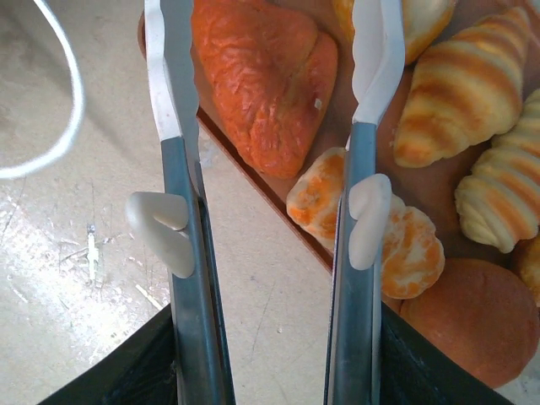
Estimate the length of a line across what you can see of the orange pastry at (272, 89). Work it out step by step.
Real size ≈ 8.4 cm
Opposite edges: (211, 89), (332, 89)
Size in the image = 332 - 211 = 121 px
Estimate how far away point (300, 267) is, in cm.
24.8
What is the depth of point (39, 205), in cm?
22.6
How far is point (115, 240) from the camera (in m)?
0.232
